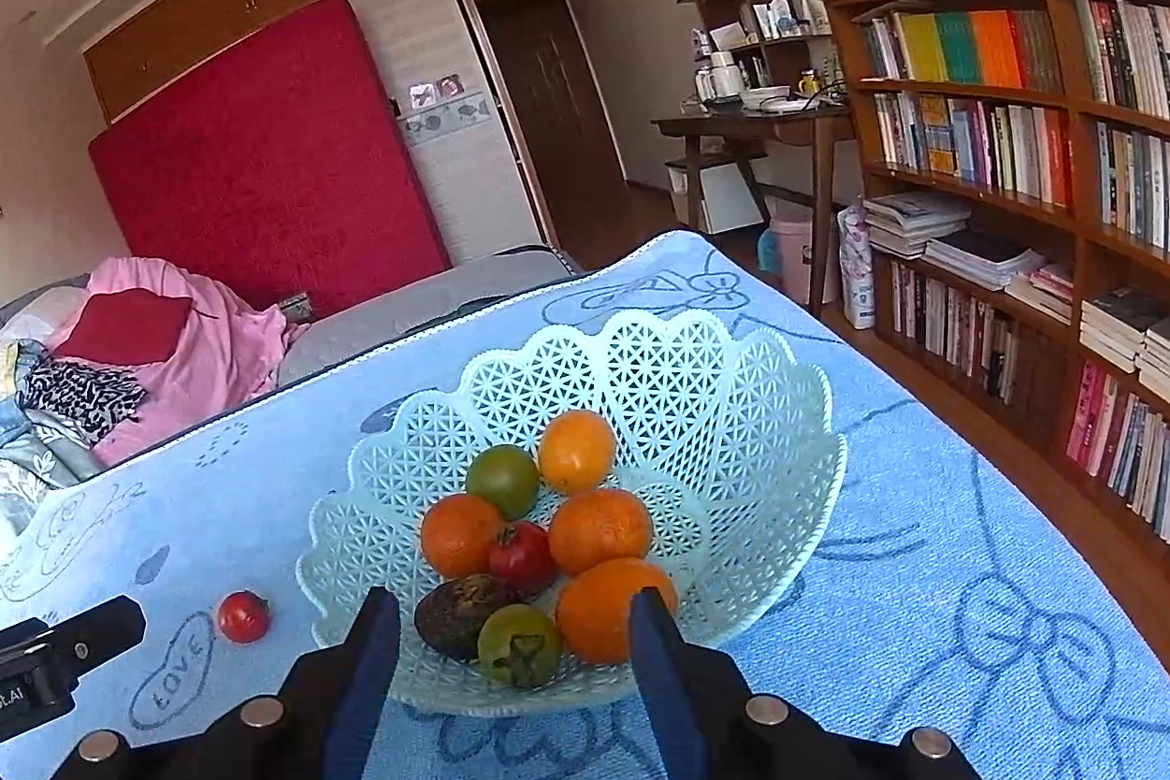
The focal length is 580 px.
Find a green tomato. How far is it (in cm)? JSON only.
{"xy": [517, 640], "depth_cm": 17.0}
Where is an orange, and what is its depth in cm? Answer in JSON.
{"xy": [596, 602], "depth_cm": 17.9}
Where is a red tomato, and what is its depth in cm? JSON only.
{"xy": [517, 556], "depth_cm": 21.9}
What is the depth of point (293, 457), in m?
0.417
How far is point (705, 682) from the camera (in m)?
0.086
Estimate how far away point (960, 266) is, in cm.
108.2
